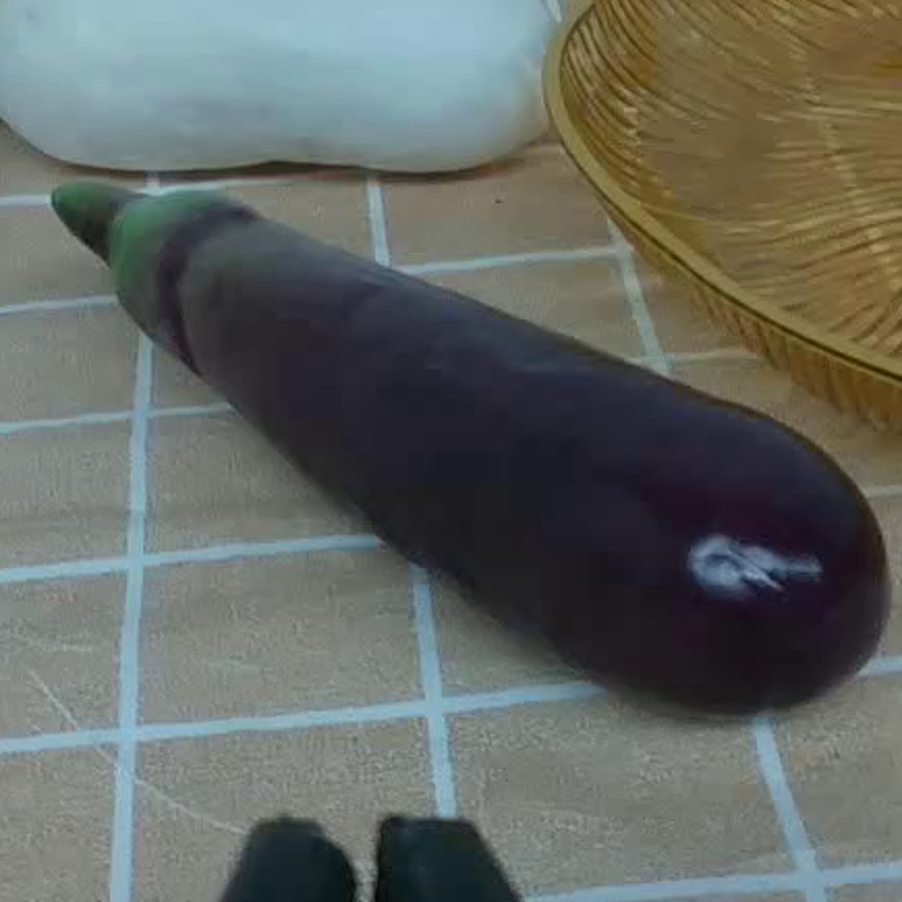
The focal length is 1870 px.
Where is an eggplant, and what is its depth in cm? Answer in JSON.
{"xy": [654, 533], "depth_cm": 24.5}
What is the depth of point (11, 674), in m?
0.29
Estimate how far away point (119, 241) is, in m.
0.34
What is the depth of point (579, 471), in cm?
25.3
